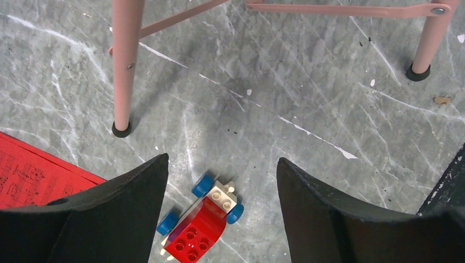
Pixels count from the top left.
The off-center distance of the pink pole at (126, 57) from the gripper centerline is 0.05 m to the left.
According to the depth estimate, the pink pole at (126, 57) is 0.13 m from the camera.
